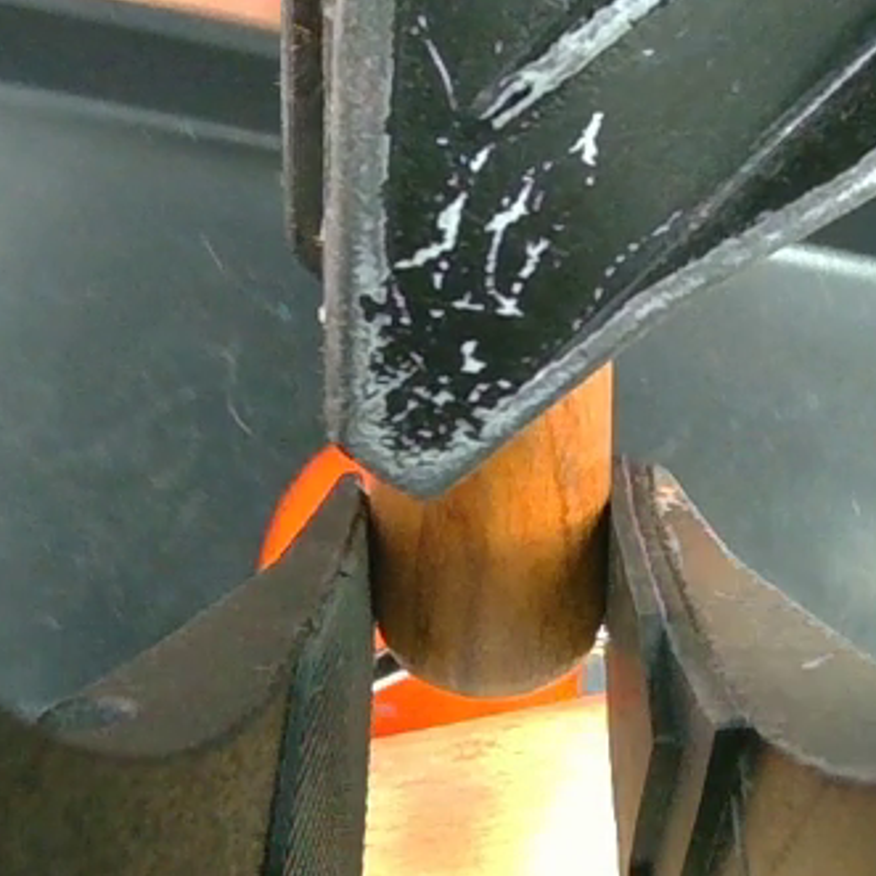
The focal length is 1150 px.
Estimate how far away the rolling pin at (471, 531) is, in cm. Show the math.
Real size ≈ 2.6 cm
Edge pixels: (374, 531), (604, 531)
Apparent size = 604 − 374 = 230 px
Depth = focal length × real size / apparent size = 1150 × 2.6 / 230 = 13.0 cm
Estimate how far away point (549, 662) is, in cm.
13.0
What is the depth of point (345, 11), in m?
0.079
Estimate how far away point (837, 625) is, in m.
0.252
